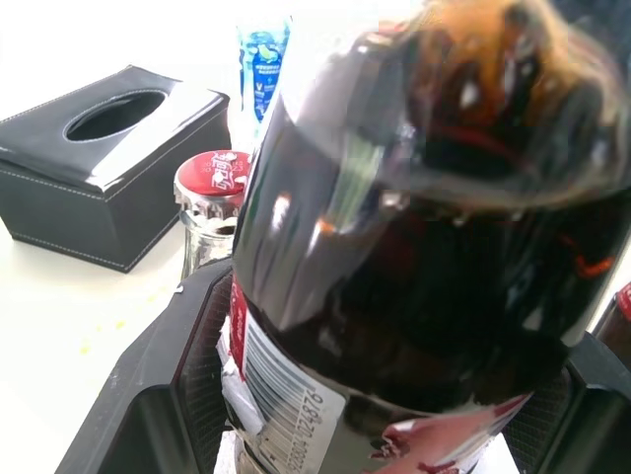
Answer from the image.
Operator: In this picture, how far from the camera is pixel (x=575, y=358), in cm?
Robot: Approximately 6.3 cm.
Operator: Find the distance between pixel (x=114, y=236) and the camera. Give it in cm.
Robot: Its depth is about 31.3 cm.
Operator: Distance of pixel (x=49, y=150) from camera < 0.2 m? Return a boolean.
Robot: false
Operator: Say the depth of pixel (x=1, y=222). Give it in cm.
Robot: 36.6 cm from the camera.
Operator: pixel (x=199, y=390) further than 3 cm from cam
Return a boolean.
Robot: true
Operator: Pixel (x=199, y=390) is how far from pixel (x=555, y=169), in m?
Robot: Roughly 0.061 m in a straight line.
